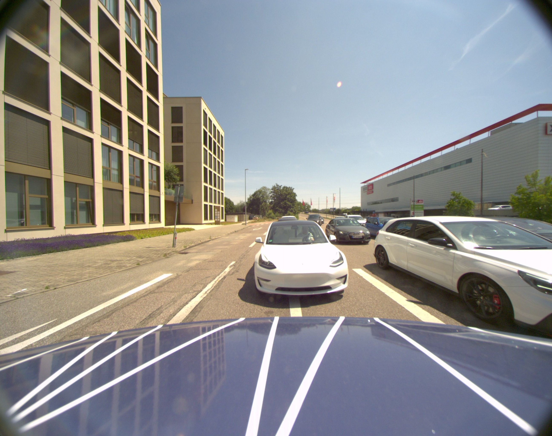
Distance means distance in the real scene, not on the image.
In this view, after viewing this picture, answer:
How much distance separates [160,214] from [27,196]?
11871 mm

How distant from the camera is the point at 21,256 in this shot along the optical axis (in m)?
7.45

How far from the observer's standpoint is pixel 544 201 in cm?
2421

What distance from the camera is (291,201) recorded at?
77.1 metres

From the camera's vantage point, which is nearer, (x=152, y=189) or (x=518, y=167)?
(x=152, y=189)

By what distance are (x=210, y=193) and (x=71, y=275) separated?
34.8 metres

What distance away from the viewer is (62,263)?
7509mm

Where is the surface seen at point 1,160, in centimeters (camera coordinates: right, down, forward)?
(-1383, -297, 972)

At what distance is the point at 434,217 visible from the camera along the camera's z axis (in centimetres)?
7718

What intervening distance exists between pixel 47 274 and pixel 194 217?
99.0 ft

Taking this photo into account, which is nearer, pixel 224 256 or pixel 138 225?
pixel 224 256

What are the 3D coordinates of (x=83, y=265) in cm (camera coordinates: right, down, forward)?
(-728, 170, 730)

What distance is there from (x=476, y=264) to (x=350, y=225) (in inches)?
367

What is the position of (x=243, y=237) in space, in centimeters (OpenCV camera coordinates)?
(-286, 150, 1628)

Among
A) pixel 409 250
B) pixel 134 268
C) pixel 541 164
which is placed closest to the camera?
pixel 409 250

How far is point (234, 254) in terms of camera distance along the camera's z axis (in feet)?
29.9

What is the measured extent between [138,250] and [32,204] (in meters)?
7.41

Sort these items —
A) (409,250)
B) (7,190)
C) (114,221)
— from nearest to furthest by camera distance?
(409,250) → (7,190) → (114,221)

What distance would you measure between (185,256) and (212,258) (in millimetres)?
1900

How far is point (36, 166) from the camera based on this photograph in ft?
36.8

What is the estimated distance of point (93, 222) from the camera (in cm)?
1464

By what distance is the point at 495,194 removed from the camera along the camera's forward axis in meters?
60.6

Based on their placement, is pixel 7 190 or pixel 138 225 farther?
pixel 138 225
